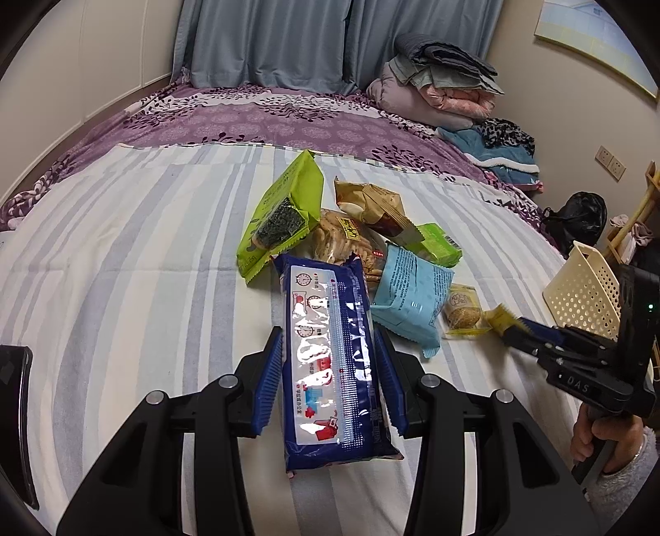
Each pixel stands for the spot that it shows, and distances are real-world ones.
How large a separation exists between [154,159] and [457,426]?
66.2cm

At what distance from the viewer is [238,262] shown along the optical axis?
0.218 m

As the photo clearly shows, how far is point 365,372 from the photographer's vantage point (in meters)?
0.106

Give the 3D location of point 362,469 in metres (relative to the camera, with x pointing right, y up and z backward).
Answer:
(0.024, -0.135, -0.132)

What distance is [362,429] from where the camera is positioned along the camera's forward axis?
3.52 inches

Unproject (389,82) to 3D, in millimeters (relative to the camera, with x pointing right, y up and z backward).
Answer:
(339, 1025, -1073)

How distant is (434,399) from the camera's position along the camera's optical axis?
0.067 meters

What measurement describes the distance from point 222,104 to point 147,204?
0.795 m

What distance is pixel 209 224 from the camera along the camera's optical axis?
265 millimetres

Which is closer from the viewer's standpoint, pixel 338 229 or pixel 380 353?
pixel 380 353

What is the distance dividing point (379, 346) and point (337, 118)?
1.004 metres

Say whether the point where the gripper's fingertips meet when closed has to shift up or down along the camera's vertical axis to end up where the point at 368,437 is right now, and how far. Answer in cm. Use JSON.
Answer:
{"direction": "down", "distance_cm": 3.4}

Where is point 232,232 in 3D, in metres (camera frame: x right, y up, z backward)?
(-0.103, 0.041, -0.261)

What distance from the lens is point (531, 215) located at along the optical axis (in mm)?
815

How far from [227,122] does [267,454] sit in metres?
0.861

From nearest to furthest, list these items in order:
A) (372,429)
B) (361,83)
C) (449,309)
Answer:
(372,429) → (449,309) → (361,83)

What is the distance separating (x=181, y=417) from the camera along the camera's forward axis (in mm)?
62

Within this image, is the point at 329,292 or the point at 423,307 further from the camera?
the point at 423,307

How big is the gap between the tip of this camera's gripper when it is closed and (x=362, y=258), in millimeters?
105

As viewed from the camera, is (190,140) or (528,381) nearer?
(528,381)

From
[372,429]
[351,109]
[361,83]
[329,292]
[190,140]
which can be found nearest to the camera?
[372,429]

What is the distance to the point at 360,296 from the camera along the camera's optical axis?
0.422 feet

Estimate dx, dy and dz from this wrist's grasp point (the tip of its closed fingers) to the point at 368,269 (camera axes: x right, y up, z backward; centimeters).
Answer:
(3.6, 3.6, -9.0)

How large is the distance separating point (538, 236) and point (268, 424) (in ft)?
2.271

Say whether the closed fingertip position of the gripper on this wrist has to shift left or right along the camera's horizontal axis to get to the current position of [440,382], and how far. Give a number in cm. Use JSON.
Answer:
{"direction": "right", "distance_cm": 3.9}

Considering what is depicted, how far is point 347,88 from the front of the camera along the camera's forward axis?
45.65 inches

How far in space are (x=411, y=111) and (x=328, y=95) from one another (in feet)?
1.460
